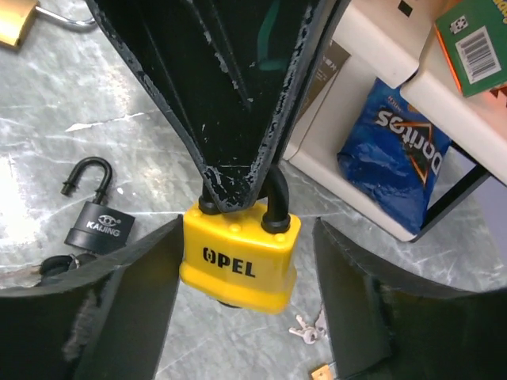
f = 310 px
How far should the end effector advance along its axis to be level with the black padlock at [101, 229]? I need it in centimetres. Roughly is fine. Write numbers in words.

Nine centimetres.

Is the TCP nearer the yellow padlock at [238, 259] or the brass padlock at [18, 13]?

The yellow padlock.

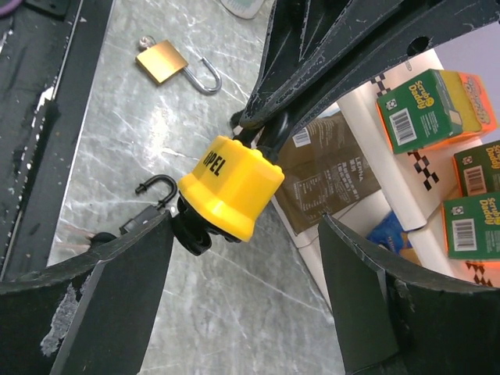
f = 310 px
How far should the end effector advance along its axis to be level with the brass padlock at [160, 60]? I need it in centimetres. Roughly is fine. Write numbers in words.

Thirty-six centimetres.

